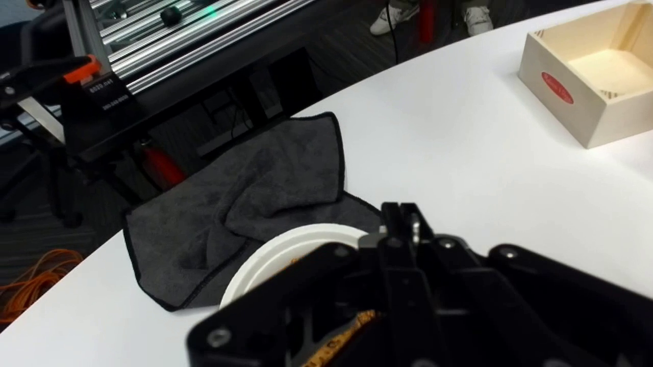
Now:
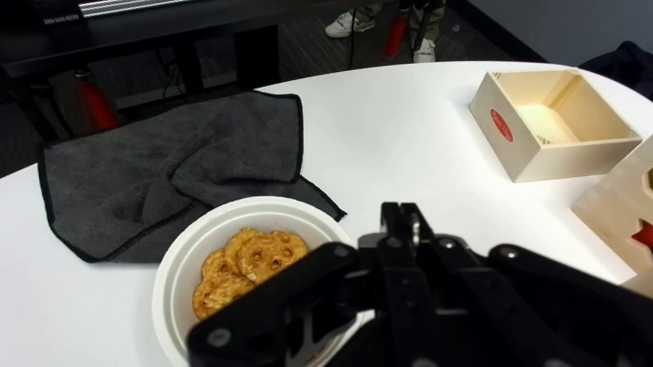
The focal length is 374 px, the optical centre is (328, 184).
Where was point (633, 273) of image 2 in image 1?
out of view
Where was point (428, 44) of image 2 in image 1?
[480, 11]
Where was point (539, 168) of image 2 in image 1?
[613, 126]
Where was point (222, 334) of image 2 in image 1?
on the gripper
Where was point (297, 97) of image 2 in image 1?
[331, 113]
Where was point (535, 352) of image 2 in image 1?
on the gripper
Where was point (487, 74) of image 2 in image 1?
[529, 35]
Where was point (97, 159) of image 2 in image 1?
[167, 215]
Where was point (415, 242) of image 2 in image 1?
on the gripper
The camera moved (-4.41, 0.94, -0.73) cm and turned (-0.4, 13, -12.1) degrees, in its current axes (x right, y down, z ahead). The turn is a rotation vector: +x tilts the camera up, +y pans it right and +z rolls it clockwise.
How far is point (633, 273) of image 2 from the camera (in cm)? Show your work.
Match in image 1: out of view, so can't triangulate
Depth by eye ≈ 38.0 cm
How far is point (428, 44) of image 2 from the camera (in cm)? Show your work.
Match in image 1: (480, 11)
Lens distortion: small
With the camera's turn undone = (480, 11) rotated by (0.4, -13, 12.1) degrees = (419, 45)
Parallax in x = 419 - 428 = -9 px, too small to triangulate
Depth by eye ≈ 181.8 cm
